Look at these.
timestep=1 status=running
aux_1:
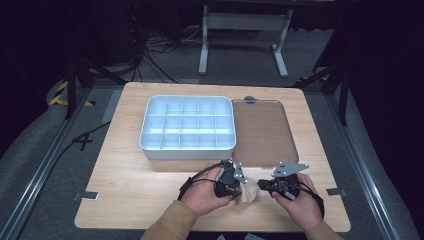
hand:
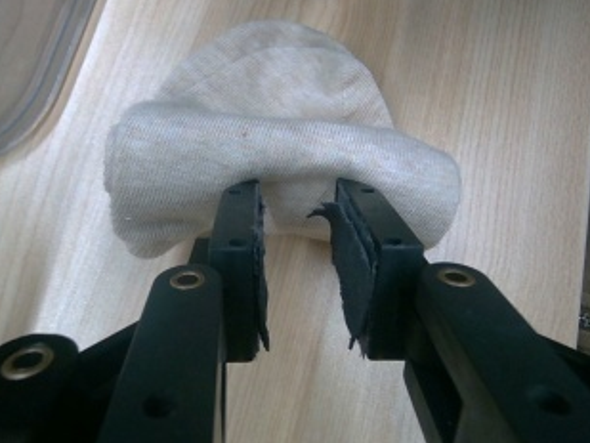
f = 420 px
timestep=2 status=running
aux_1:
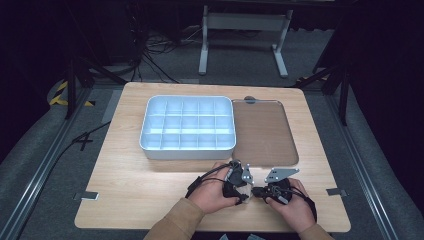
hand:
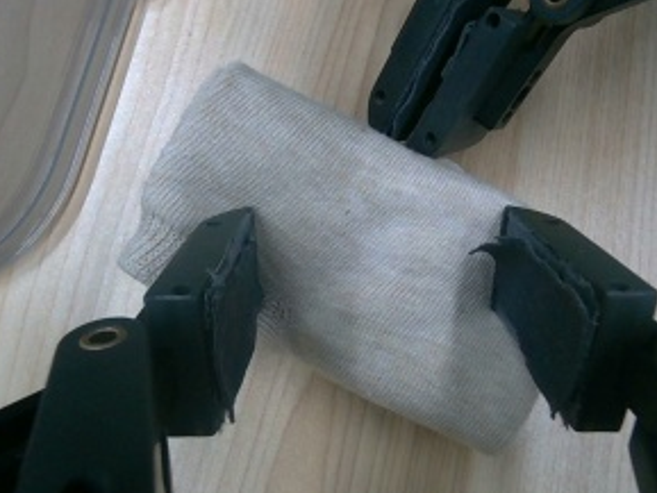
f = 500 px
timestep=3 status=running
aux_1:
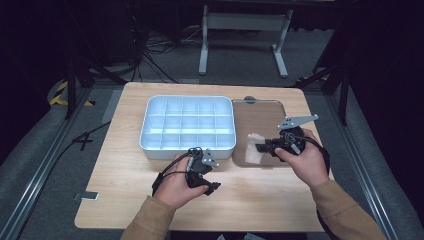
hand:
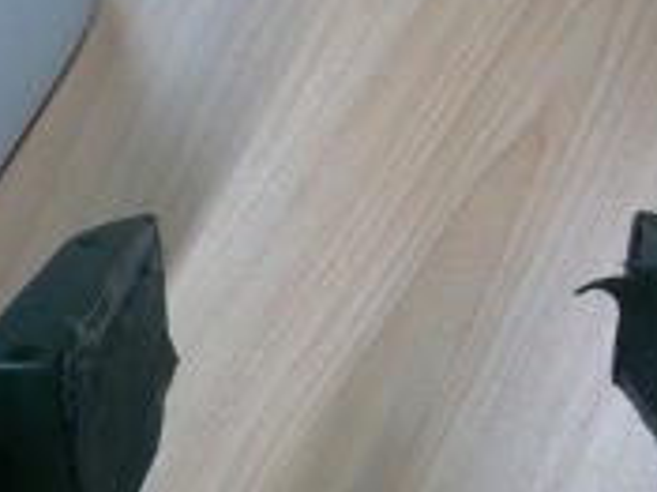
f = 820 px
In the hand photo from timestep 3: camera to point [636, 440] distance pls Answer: 166 mm
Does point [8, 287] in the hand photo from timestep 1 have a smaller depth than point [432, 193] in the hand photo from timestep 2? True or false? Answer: false
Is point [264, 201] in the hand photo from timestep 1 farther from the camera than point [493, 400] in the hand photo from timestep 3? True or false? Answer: false
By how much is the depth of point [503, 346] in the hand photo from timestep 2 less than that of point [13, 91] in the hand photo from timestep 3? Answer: 76 mm
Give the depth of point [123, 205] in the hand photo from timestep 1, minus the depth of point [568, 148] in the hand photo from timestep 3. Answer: -87 mm
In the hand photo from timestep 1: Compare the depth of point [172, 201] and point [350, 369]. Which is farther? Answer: point [350, 369]
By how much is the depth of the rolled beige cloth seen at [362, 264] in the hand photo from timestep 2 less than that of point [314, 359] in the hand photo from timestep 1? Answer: 43 mm
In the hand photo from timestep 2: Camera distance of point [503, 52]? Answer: 96 mm
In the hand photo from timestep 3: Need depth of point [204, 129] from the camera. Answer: 188 mm
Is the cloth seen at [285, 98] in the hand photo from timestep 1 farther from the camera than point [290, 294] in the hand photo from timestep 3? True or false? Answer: false
